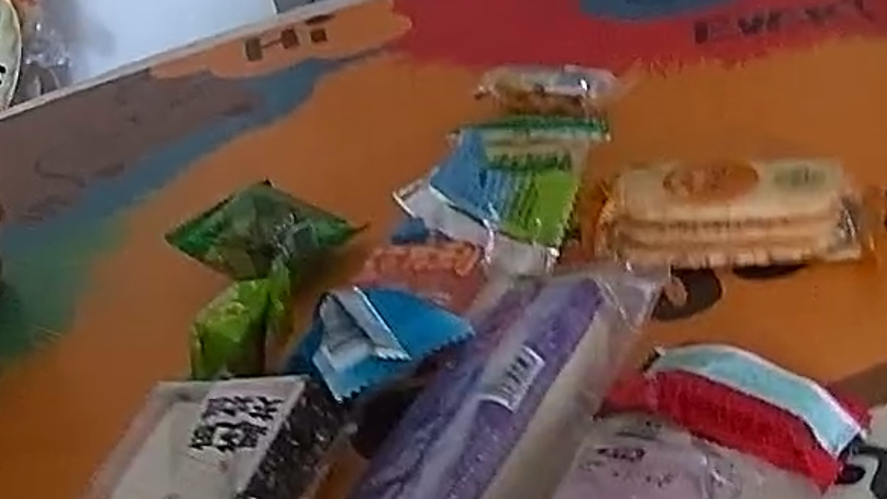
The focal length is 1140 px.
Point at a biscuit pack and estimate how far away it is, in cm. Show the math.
Position in the image: (728, 214)
Edges: (597, 219), (861, 212)
Apparent size = √((861 - 597)² + (219 - 212)²) = 264 px
Actual size ≈ 8.5 cm
Distance = focal length · actual size / apparent size = 1140 · 8.5 / 264 = 36.7 cm
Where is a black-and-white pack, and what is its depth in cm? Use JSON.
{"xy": [220, 472], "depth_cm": 29.0}
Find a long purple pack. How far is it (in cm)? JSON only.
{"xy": [493, 426], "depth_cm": 27.9}
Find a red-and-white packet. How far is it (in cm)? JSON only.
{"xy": [751, 411], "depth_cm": 28.8}
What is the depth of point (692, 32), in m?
0.53
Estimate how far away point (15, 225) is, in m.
0.51
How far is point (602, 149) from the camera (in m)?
0.45
